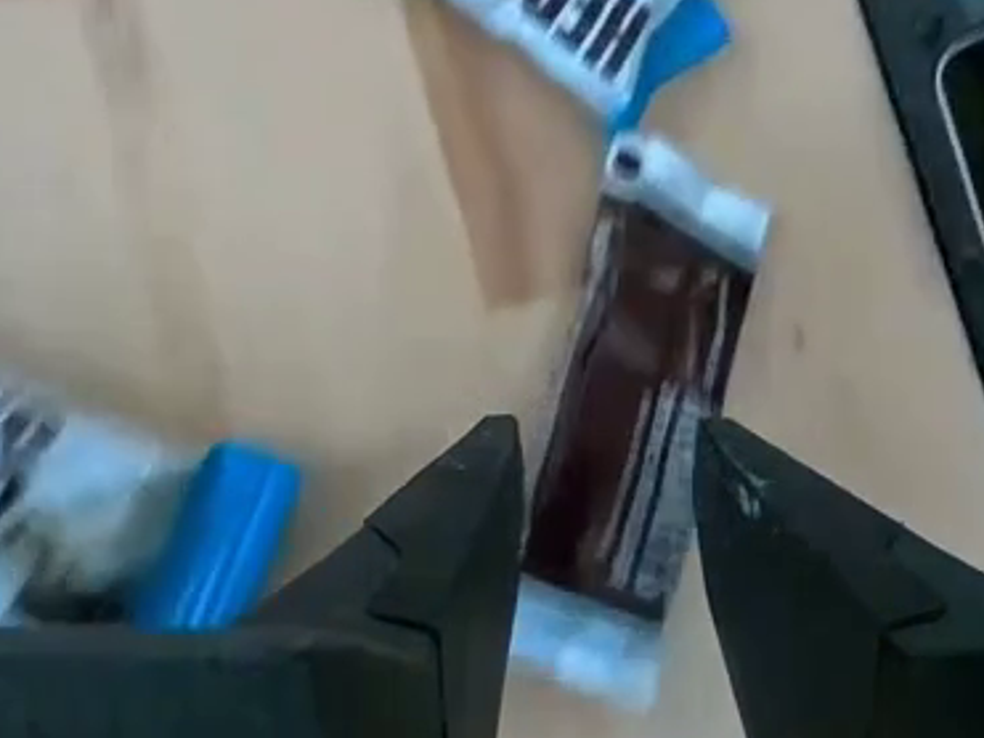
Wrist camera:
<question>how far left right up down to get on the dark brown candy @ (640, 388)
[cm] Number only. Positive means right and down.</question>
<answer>0.5, -0.1</answer>
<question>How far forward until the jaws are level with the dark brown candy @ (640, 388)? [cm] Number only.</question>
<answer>2.0</answer>
